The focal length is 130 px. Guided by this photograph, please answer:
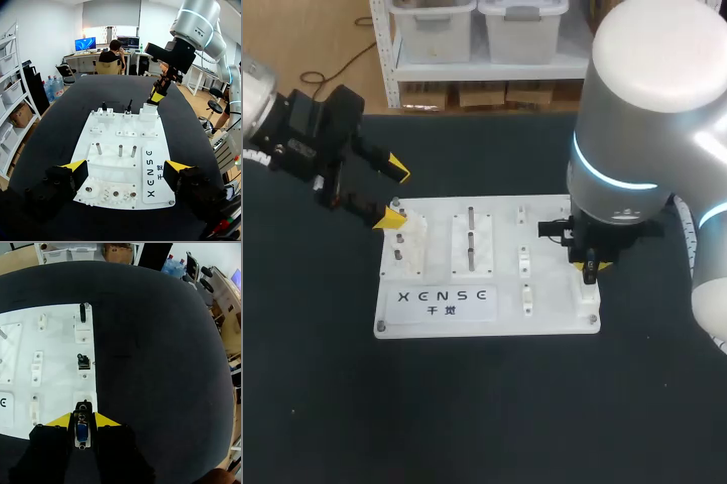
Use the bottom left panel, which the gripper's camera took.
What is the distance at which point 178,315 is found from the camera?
0.31m

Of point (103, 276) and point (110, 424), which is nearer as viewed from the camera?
point (110, 424)

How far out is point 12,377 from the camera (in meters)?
0.16

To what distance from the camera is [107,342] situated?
227 millimetres

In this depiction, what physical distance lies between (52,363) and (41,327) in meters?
0.08

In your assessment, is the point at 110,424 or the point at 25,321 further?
the point at 25,321

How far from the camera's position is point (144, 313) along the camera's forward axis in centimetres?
27.5

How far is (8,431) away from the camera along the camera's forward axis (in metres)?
0.13

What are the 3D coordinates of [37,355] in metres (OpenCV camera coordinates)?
(-0.135, -0.015, 0.181)

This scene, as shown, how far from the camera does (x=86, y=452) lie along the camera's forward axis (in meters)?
0.16

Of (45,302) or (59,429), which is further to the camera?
(45,302)

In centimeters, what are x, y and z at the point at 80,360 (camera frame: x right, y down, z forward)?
(-5.6, -0.5, 17.5)

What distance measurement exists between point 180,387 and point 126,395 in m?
0.12

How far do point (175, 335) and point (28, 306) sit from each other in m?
0.34

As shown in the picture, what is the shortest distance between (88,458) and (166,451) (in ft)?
0.47

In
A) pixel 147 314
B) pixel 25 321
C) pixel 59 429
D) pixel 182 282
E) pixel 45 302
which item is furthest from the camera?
pixel 182 282

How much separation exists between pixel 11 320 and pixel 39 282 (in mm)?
139

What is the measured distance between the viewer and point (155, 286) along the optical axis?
332 millimetres

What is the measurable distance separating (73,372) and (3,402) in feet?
0.43

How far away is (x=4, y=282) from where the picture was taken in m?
0.22

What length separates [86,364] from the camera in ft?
0.58

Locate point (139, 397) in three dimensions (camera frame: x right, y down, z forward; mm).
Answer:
(34, 55, 210)

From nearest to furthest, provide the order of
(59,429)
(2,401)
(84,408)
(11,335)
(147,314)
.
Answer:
1. (59,429)
2. (84,408)
3. (2,401)
4. (11,335)
5. (147,314)
